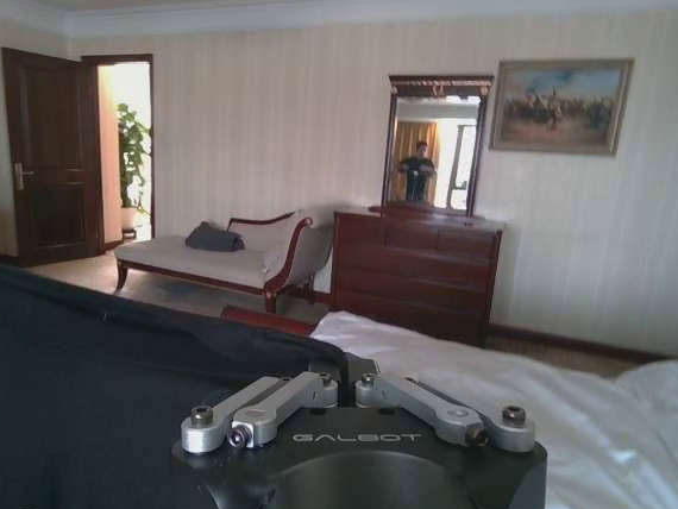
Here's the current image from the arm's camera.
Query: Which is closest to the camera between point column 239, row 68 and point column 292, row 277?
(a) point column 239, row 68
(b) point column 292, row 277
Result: b
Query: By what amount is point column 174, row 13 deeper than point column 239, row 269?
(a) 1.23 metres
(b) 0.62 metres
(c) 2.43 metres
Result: b
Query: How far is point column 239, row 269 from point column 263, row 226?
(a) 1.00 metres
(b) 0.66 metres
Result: b
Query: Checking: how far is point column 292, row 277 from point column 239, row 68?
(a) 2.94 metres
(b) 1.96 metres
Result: b
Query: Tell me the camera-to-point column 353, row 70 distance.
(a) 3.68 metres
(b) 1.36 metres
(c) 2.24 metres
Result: a
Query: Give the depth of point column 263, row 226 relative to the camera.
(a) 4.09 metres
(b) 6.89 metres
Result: a
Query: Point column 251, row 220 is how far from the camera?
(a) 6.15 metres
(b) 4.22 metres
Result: b
